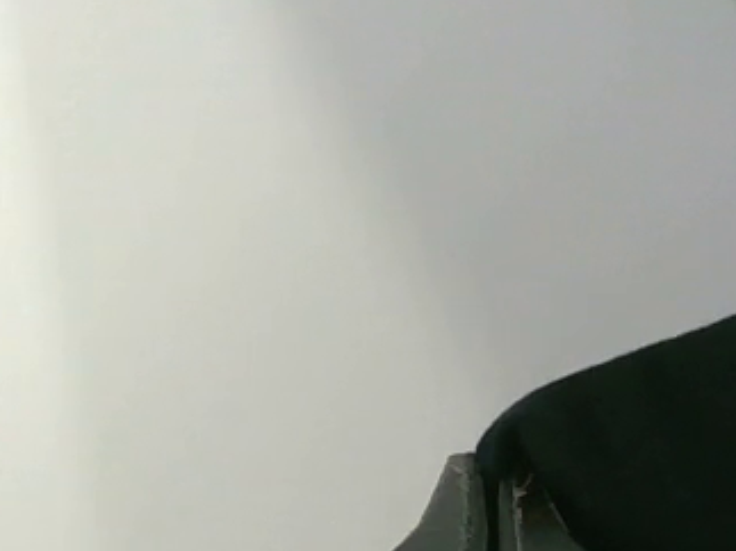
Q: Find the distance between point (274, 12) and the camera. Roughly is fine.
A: 34cm
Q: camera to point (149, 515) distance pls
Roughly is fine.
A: 39cm
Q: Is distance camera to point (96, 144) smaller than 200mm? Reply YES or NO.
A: NO
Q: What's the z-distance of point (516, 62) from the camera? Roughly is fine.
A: 31cm
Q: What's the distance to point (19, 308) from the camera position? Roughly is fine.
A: 39cm
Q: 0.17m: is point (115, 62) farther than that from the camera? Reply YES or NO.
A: YES
